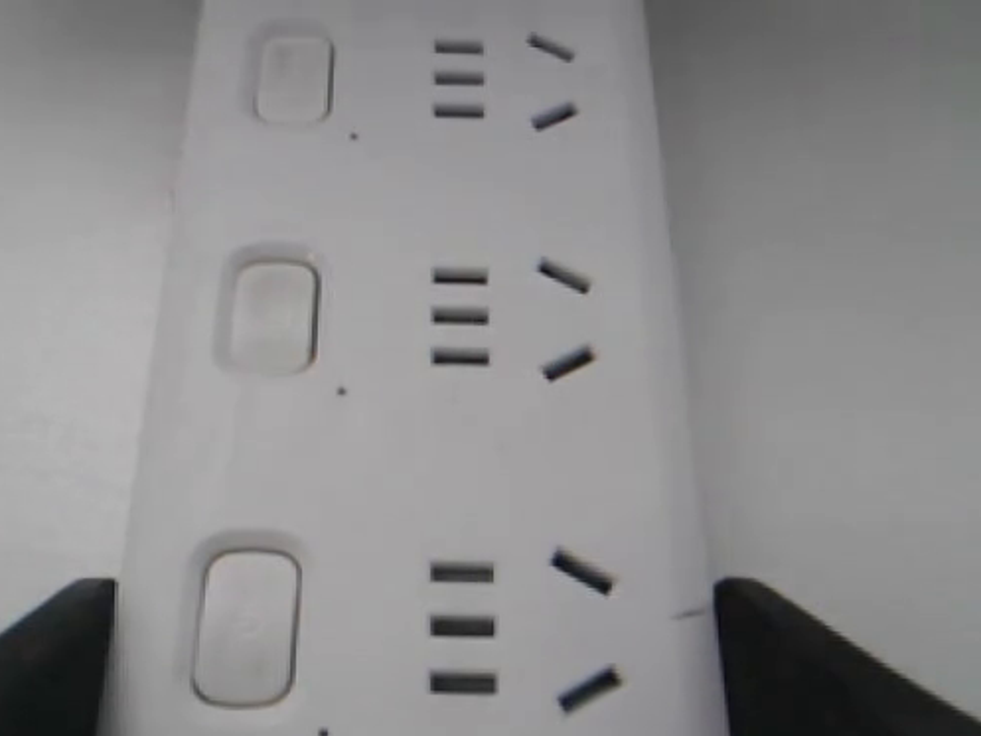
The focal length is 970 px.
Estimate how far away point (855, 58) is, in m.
0.190
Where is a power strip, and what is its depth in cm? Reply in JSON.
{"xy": [411, 711], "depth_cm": 10.7}
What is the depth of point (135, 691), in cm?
10.8
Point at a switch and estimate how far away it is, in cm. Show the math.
Position in the image: (245, 646)
Edges: (240, 704), (254, 551)
Size in pixels = √((254 - 240)² + (704 - 551)²) = 154 px
Physical size ≈ 1.7 cm
Depth = focal length × physical size / size in pixels = 970 × 1.7 / 154 = 10.7 cm
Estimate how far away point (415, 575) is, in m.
0.114
